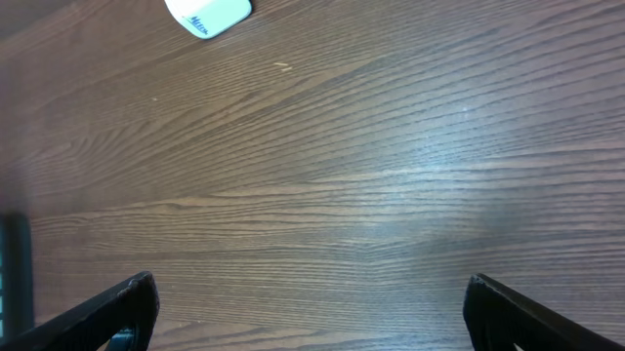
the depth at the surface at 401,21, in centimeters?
33.1 centimeters
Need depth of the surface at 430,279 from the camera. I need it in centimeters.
30.4 centimeters
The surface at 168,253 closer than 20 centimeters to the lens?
no
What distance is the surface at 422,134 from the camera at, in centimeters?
31.5 centimeters
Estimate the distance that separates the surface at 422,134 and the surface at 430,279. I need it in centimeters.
14.2 centimeters
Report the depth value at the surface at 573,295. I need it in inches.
10.2 inches
